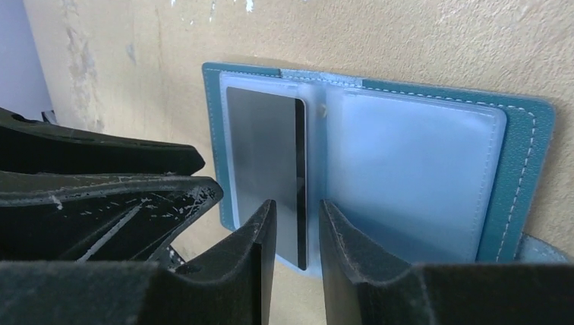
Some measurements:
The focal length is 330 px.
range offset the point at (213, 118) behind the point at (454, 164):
8.9cm
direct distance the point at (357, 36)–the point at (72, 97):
43.9cm
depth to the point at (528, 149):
8.7cm
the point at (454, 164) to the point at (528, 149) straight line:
2.0cm
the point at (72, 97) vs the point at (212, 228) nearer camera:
the point at (212, 228)
